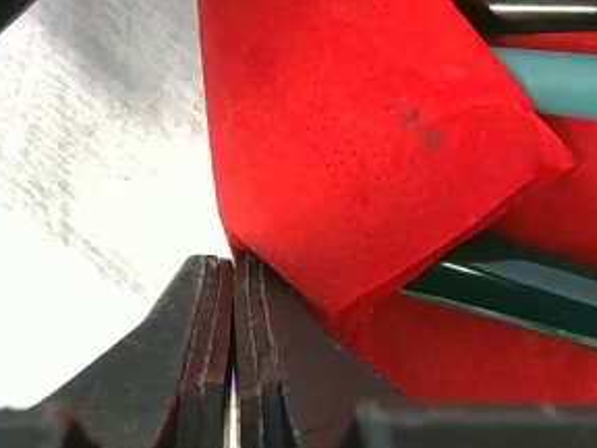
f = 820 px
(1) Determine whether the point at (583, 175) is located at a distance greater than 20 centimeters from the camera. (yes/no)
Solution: no
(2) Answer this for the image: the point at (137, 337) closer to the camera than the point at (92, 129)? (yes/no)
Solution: yes
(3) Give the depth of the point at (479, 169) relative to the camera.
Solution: 11.4 centimeters
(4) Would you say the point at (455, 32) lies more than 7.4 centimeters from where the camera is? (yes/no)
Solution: yes
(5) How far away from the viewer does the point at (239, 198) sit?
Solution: 13.6 centimeters
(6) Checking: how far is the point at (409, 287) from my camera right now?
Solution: 12.5 centimeters
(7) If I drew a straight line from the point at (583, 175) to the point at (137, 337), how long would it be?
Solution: 6.3 centimeters
